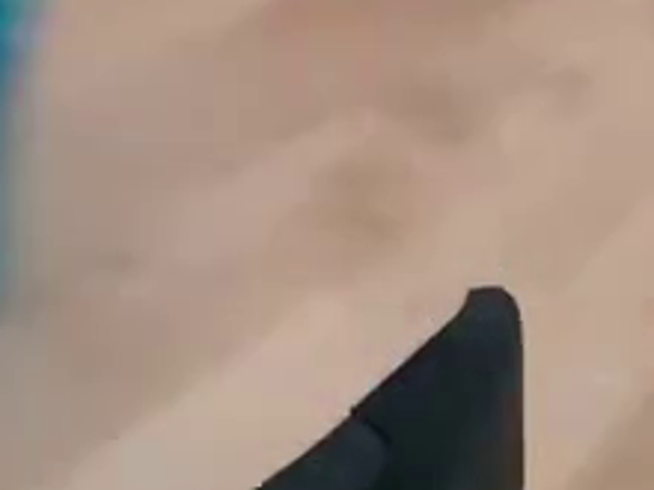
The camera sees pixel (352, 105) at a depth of 33.4 cm.
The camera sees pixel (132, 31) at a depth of 32.0 cm.
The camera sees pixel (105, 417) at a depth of 26.6 cm.
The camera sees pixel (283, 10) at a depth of 34.3 cm.
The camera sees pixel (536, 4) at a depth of 38.7 cm.
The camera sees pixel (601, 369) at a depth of 31.8 cm.
